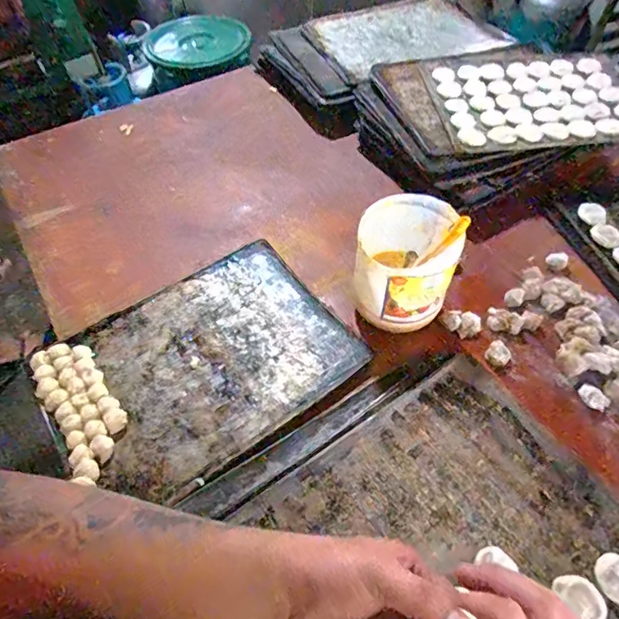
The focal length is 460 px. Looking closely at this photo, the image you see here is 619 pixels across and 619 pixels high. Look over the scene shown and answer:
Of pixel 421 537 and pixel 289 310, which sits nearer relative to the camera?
pixel 421 537

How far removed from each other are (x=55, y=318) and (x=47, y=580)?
69.6cm

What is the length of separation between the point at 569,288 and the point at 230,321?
562 mm

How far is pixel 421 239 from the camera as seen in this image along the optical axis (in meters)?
0.736

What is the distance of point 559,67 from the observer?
3.422 ft

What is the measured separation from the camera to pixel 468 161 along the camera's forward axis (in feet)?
2.883

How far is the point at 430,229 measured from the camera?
722 mm

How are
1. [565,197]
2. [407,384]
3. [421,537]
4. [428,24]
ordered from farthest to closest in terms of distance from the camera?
[428,24] → [565,197] → [407,384] → [421,537]

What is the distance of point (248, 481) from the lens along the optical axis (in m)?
0.614

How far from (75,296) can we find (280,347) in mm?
463

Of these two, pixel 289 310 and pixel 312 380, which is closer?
pixel 312 380

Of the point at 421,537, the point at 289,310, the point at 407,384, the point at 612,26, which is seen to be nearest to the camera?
the point at 421,537

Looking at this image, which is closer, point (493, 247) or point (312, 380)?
point (312, 380)

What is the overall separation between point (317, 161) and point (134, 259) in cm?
46.5

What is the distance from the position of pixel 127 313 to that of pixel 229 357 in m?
0.199

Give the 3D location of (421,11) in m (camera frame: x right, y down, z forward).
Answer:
(0.299, -0.803, 1.248)

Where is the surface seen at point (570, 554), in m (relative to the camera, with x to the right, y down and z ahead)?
(0.294, 0.278, 0.535)

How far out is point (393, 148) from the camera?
0.968 meters

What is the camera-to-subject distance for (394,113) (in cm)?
99.2

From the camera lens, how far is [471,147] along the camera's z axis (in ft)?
2.870

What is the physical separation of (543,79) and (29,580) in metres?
1.201

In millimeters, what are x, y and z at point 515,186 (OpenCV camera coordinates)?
(389, -232, 885)

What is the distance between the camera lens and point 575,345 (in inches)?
28.52
